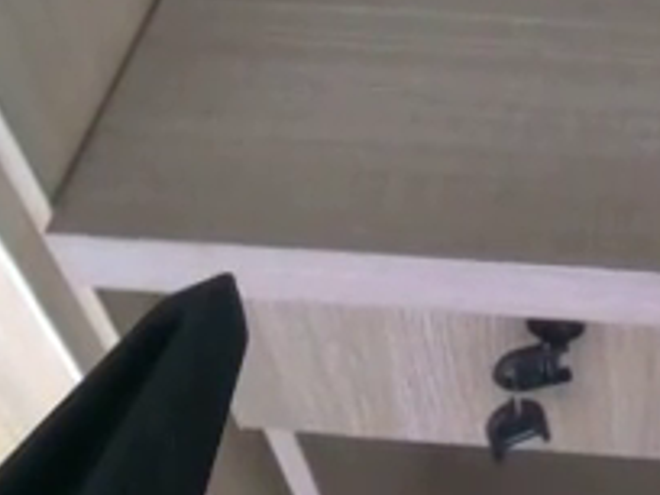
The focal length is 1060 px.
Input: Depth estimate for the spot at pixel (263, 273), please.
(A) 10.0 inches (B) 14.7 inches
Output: B
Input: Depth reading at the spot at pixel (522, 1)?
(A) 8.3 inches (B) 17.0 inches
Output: B
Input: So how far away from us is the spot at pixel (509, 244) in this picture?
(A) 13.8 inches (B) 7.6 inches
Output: A
